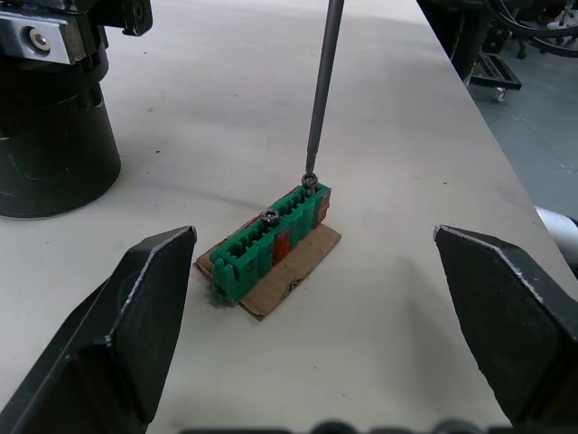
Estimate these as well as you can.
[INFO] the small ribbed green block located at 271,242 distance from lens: 4.0 in
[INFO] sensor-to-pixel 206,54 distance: 9.4 in
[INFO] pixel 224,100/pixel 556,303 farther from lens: pixel 224,100
